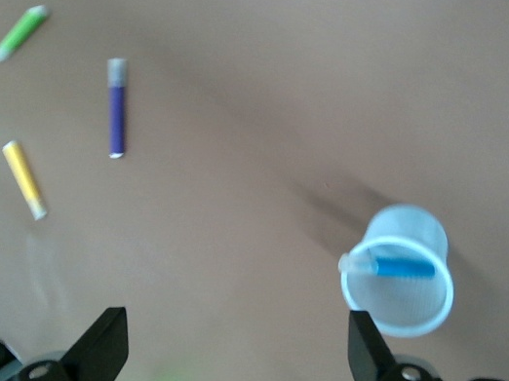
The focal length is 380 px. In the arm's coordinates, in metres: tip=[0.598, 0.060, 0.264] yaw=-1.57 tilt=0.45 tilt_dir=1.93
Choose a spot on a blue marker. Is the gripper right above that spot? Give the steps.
Blue marker: pixel (115, 63)
Where the gripper would land: (357, 176)
Offset right in the picture ≈ -0.312 m
Offset up in the picture ≈ 0.121 m
Picture right, in the arm's axes = (cos(yaw), sin(yaw)) = (cos(-1.57), sin(-1.57)) = (0.001, -1.000)
Picture up, in the arm's axes = (-sin(yaw), cos(yaw)) = (1.000, 0.001)
Move = offset right × picture right + offset up × picture up = -0.312 × (0.001, -1.000) + 0.121 × (1.000, 0.001) = (0.121, 0.312) m
Target = tip + move = (0.598, 0.060) + (0.121, 0.312) = (0.719, 0.372) m
Distance to move = √(0.121² + 0.312²) = 0.335 m
Lined up (within 0.02 m)? 0.335 ≥ 0.02, so no
